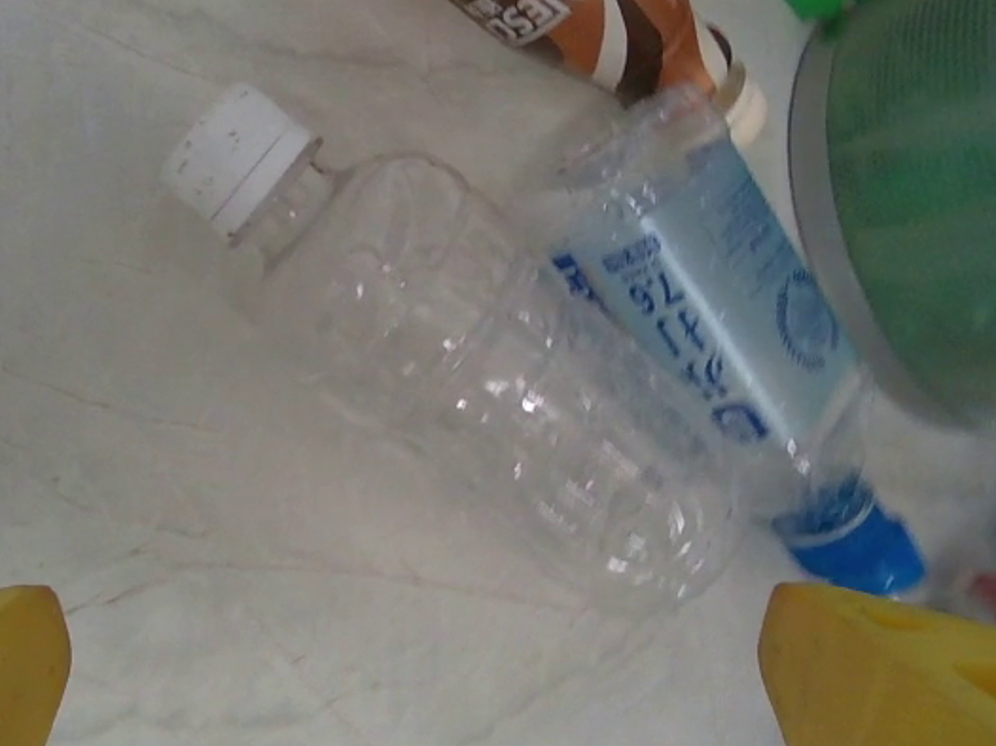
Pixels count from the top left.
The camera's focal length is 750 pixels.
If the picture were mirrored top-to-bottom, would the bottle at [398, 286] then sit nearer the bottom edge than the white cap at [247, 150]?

no

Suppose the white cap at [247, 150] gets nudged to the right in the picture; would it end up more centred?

yes

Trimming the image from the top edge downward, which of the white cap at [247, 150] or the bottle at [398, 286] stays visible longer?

the bottle

